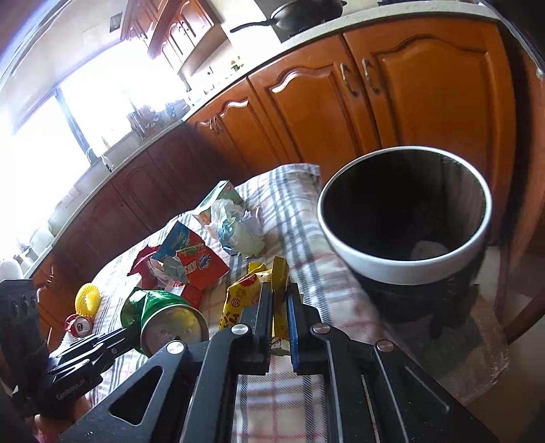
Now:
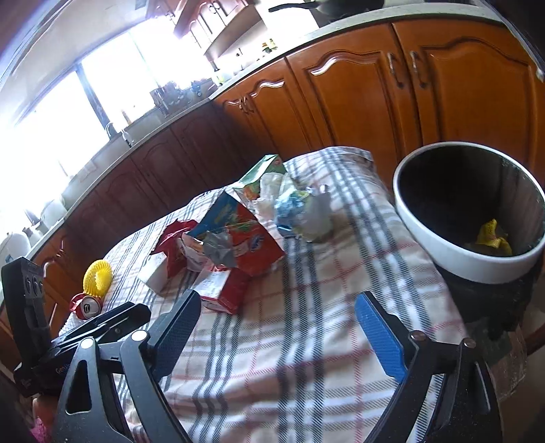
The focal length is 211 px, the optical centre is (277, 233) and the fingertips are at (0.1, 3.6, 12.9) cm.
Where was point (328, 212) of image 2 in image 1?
[258, 233]
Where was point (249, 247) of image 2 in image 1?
[197, 266]
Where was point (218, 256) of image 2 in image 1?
[177, 274]
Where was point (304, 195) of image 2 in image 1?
[232, 222]
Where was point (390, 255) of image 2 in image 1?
[306, 265]
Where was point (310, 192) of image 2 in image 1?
[243, 217]
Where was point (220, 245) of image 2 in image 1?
[179, 265]
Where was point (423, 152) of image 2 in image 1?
[358, 163]
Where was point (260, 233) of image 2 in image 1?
[207, 254]
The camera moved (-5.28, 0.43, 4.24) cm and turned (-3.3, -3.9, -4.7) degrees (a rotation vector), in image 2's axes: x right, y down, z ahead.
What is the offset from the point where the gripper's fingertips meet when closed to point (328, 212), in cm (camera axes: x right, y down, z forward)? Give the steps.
In image 1: (258, 233)
Lens distortion: small
Corrected for the turn = (258, 233) rotated by (3.3, 3.9, 4.7) degrees = (273, 220)
Shift in x = 273 − 328 = -55 px
Pixels from centre = 273 − 277 = -4 px
Depth = (focal length × move right − pixels from centre × move ahead) ÷ shift = (211 × (-5.28) − (-4) × 4.24) ÷ (-55) = (-1114.08 − (-16.96)) ÷ (-55) = -1097.12 ÷ (-55) = 19.9 cm
Right of the camera ≈ 5.0 cm
Down from the camera ≈ -2.1 cm
Offset = (right, down, depth) − fingertips = (5.0, -2.1, 19.9) − (0.1, 3.6, 12.9) = (4.9, -5.7, 7.0) cm
If I closed now, would that point be between the fingertips? no
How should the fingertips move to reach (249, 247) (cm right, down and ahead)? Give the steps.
In image 1: (197, 266)
Lens distortion: too large to triangulate
Depth by eye ≈ 19.5 cm
Right of the camera = (x − centre x) × depth ÷ focal length = (249 − 277) × 19.5 ÷ 211 = -2.6 cm
Down from the camera = (y − centre y) × depth ÷ focal length = (247 − 233) × 19.5 ÷ 211 = 1.3 cm
Offset = (right, down, depth) − fingertips = (-2.6, 1.3, 19.5) − (0.1, 3.6, 12.9) = (-2.7, -2.3, 6.6) cm
If I closed now, would that point be between the fingertips? no
